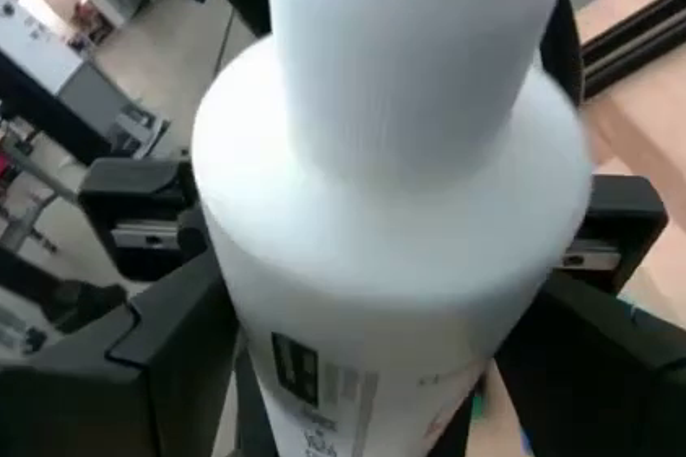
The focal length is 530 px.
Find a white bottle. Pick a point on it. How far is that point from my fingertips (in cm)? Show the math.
Where the fingertips would meet: pixel (362, 261), depth ~ 10.9 cm
White bottle: pixel (394, 163), depth ~ 5.1 cm
Forward = object depth - fingertip depth = 5.1 - 10.9 = -5.8 cm
Right of the fingertips ~ -0.3 cm
Down from the fingertips ~ -1.9 cm
Straight-line distance = sqrt(forward**2 + right**2 + down**2) = sqrt((-5.8)**2 + (-0.3)**2 + (-1.9)**2) = 6.1 cm
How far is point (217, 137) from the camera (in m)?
0.062
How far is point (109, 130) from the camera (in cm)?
320.8
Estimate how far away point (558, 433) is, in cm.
7.7
